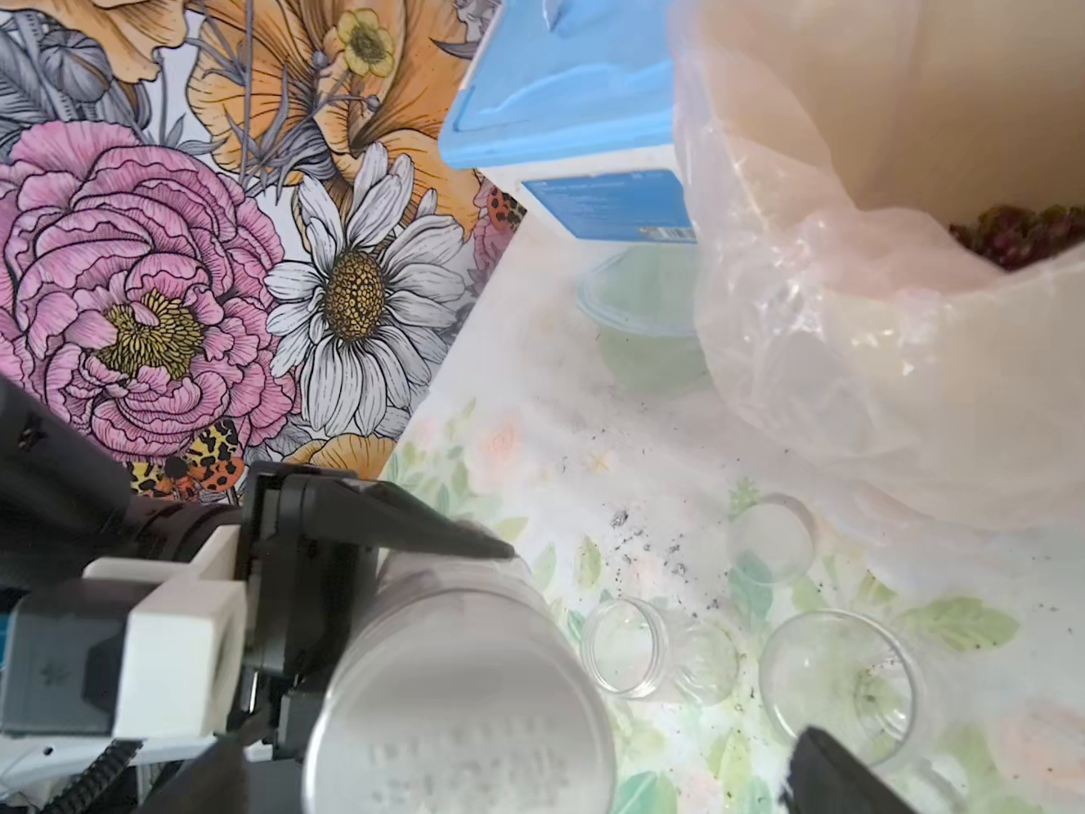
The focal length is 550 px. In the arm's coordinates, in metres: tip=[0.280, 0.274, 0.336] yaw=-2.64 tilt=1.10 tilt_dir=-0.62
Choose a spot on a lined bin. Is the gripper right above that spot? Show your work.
Lined bin: pixel (975, 101)
Spot straight below the gripper: (589, 756)
Offset right in the image: about 0.134 m
Offset up in the image: about 0.289 m
Image right, in the arm's axes = (cos(yaw), sin(yaw)) = (cos(-2.64), sin(-2.64)) = (-0.877, -0.481)
Image up, in the arm's axes = (-sin(yaw), cos(yaw)) = (0.481, -0.877)
Move = offset right * image right + offset up * image up = 0.134 * (-0.877, -0.481) + 0.289 * (0.481, -0.877) = (0.021, -0.318) m
Target = tip + move = (0.280, 0.274) + (0.021, -0.318) = (0.301, -0.044) m
Length of the move = sqrt(0.021^2 + (-0.318)^2) = 0.319 m
Lined up (within 0.02 m)? 0.319 >= 0.02, so no
